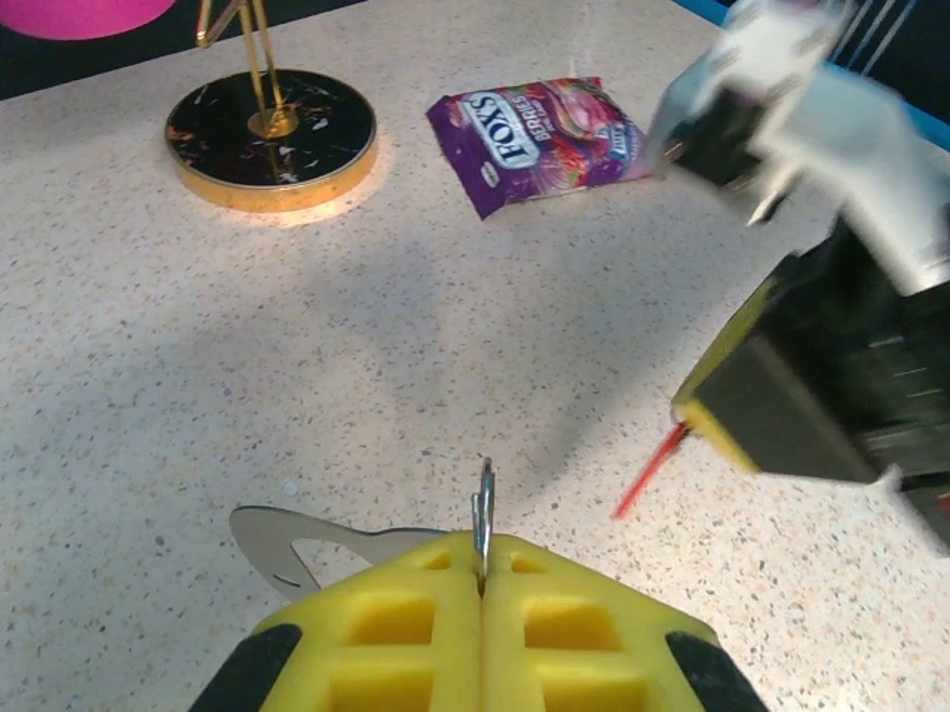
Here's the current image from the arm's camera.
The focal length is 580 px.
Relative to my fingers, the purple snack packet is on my right.
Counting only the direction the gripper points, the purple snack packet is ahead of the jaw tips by 0.405 m.
